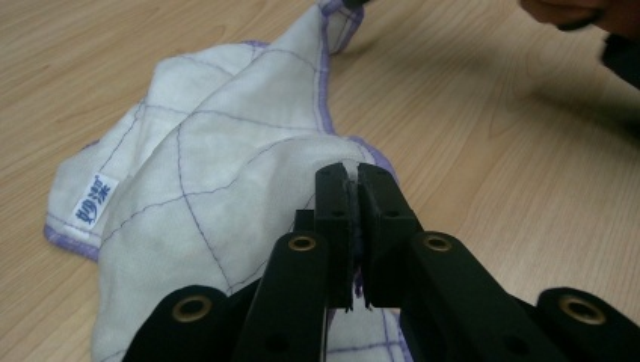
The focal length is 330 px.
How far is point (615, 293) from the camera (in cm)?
15.8
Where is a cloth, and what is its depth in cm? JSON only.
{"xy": [177, 198], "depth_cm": 15.7}
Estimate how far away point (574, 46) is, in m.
0.264
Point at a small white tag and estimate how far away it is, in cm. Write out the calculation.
Position in the image: (89, 207)
Opposite edges: (81, 223), (106, 177)
Apparent size = √((106 - 81)² + (223 - 177)²) = 52 px
Physical size ≈ 2.6 cm
Distance = focal length · physical size / apparent size = 330 · 2.6 / 52 = 16.5 cm
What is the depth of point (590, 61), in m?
0.255
